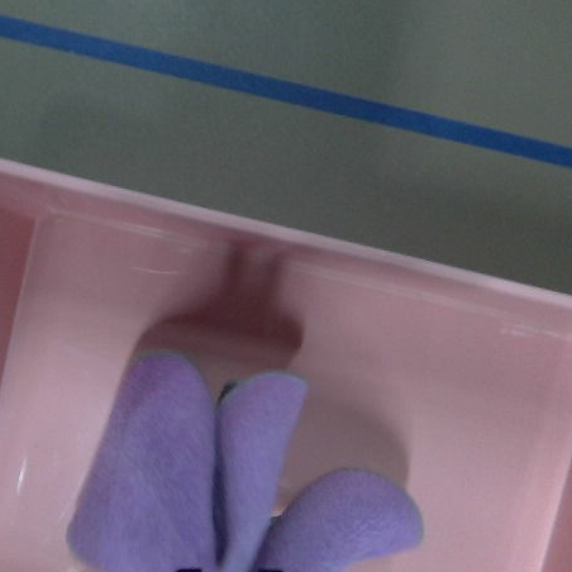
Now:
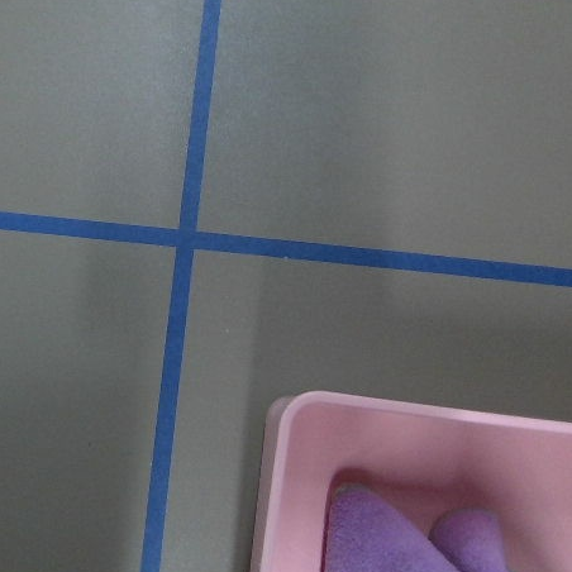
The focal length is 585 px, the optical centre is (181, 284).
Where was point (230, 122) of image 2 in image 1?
out of view
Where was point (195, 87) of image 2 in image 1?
out of view
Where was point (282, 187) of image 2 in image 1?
out of view
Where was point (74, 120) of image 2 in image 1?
out of view
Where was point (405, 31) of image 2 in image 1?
out of view
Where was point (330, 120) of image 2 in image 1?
out of view
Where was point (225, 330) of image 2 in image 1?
out of view
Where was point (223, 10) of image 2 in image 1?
out of view
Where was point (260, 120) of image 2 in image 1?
out of view
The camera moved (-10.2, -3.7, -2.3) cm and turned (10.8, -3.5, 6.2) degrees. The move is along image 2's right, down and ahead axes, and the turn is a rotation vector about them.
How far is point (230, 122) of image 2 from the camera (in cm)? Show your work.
Match in image 1: out of view, so can't triangulate
Depth ≈ 33.7 cm
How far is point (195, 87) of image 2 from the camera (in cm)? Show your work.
Match in image 1: out of view, so can't triangulate
Depth ≈ 34.0 cm
